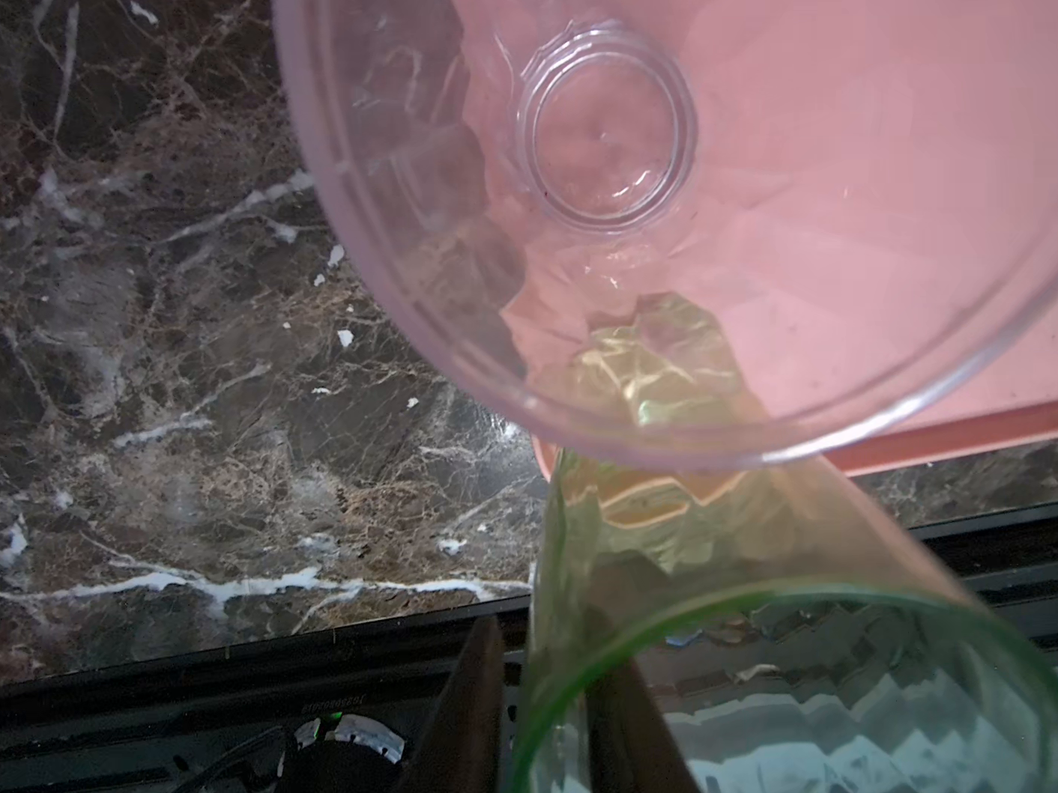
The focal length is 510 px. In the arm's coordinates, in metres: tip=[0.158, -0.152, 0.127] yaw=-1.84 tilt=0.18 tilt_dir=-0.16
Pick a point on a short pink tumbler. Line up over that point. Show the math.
Short pink tumbler: at (561, 180)
Spot straight below the gripper: (539, 398)
Gap right in the image: about 0.008 m
Gap up in the image: about 0.081 m
Image right, in the arm's axes = (cos(yaw), sin(yaw)) = (cos(-1.84), sin(-1.84)) = (-0.266, -0.964)
Image up, in the arm's axes = (-sin(yaw), cos(yaw)) = (0.964, -0.266)
Move = gap right * image right + gap up * image up = 0.008 * (-0.266, -0.964) + 0.081 * (0.964, -0.266) = (0.076, -0.029) m
Goal = tip + move = (0.158, -0.152) + (0.076, -0.029) = (0.234, -0.181) m
Distance to move = sqrt(0.076^2 + (-0.029)^2) = 0.081 m
Lined up already (within 0.02 m)? 0.081 >= 0.02, so no
